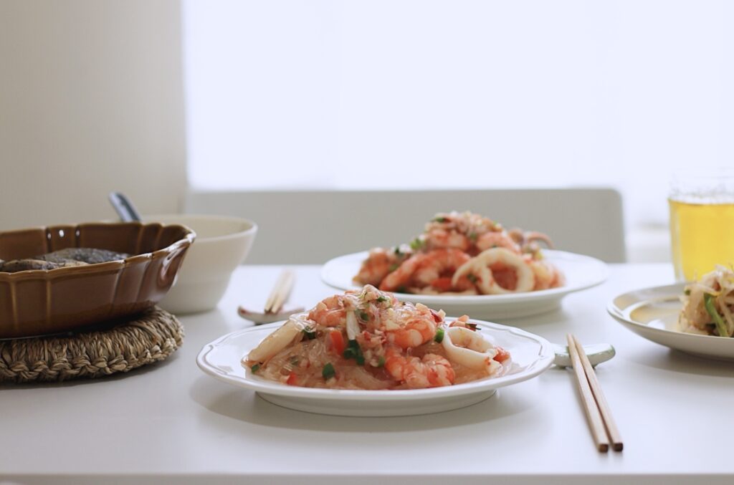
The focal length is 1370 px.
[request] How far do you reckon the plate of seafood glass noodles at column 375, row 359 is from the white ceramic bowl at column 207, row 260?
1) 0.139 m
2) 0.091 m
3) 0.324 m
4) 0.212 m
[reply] 3
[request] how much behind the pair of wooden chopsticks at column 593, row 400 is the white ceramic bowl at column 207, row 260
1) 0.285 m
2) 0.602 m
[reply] 1
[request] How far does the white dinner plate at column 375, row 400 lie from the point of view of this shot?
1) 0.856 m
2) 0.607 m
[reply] 1
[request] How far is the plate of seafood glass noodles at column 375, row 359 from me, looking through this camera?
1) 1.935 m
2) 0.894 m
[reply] 2
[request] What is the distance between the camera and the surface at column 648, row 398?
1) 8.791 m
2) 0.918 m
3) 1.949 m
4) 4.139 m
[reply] 2
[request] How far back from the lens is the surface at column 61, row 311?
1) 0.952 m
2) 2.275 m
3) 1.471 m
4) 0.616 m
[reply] 1
